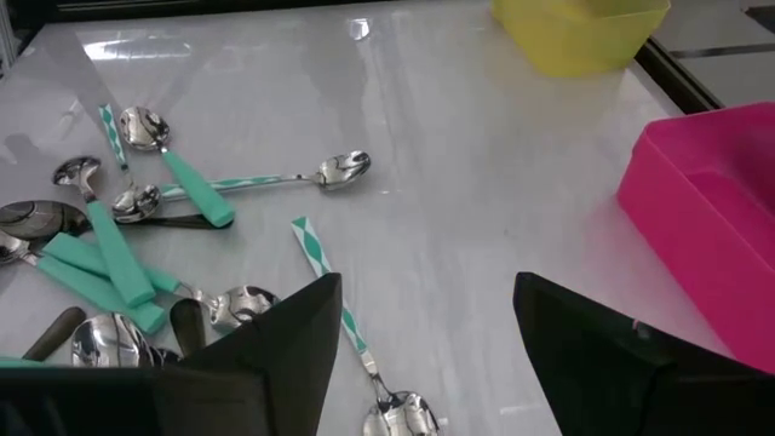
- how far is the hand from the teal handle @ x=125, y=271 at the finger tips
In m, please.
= 0.246
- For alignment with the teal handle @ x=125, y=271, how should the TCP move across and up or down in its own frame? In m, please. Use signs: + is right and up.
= (-0.191, -0.070)
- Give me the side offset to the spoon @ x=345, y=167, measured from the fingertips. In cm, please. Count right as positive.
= -4.7
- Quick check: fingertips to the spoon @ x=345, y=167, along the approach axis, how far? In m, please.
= 0.228
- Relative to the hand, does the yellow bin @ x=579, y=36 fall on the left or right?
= right
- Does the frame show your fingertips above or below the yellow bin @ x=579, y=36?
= below
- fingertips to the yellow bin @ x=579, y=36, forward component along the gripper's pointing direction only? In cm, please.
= 33.7
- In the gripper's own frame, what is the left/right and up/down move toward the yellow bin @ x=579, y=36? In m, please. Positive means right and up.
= (0.181, 0.092)
